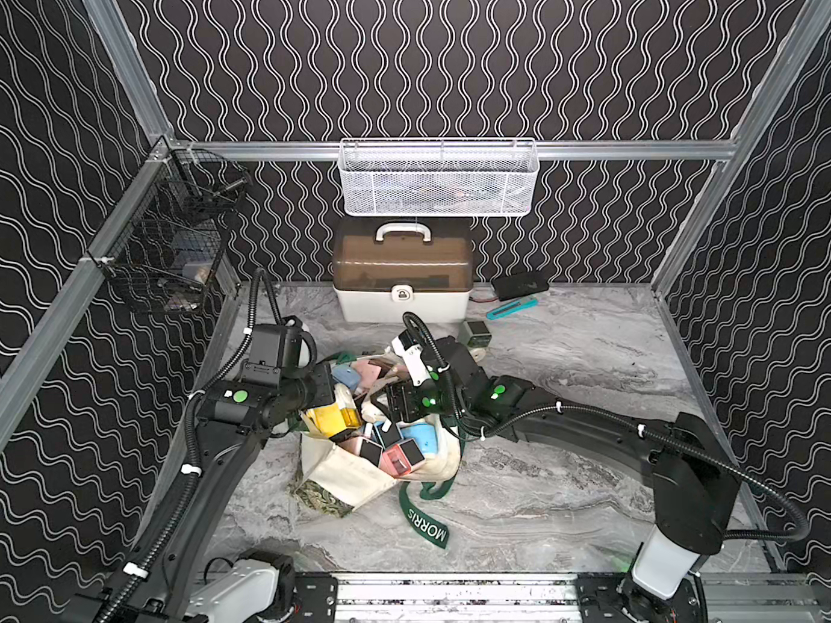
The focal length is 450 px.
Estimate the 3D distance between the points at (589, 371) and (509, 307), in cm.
25.5
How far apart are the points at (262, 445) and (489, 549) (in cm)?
49.6
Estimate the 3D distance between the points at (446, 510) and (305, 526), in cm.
26.6
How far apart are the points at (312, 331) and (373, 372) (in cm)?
29.1
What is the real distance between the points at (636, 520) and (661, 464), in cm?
47.1
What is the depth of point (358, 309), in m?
1.097
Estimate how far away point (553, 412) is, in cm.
55.2
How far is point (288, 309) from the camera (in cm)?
117.9
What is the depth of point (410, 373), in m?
0.728
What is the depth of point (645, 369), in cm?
106.3
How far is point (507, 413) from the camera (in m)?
0.579
